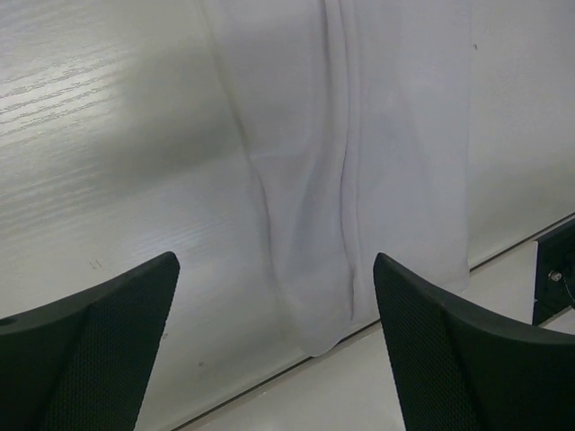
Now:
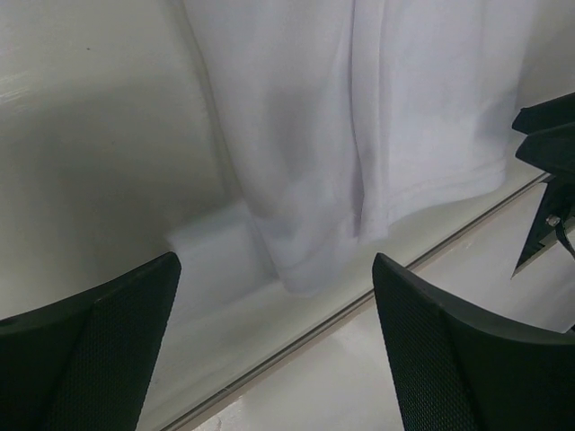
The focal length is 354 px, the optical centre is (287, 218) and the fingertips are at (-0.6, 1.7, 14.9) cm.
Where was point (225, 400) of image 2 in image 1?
[252, 398]
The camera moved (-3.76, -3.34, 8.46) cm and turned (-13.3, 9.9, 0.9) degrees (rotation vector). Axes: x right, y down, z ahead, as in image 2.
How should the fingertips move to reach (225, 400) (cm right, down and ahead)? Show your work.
Same point in image 1: (252, 398)
Lens distortion: small
Without the rotation = (252, 398) rotated by (13.3, -9.9, -0.9) degrees = (196, 309)
Parallax in y = 309 - 400 = -91 px
Pixels from centre = 309 - 218 = 91 px
Depth = (focal length * move down - pixels from centre * move ahead) / parallax = (354 * (-3.34) - 91 * 8.46) / (-91) = (-1182.36 - 769.86) / (-91) = -1952.22 / (-91) = 21.5 cm
Right of the camera = (x - centre x) * depth / focal length = (225 - 287) * 21.5 / 354 = -3.8 cm
Down from the camera = (y - centre y) * depth / focal length = (400 - 218) * 21.5 / 354 = 11.1 cm
Offset = (right, down, depth) - fingertips = (-3.8, 11.1, 21.5) - (-0.6, 1.7, 14.9) = (-3.2, 9.4, 6.6) cm
Between the fingers? no
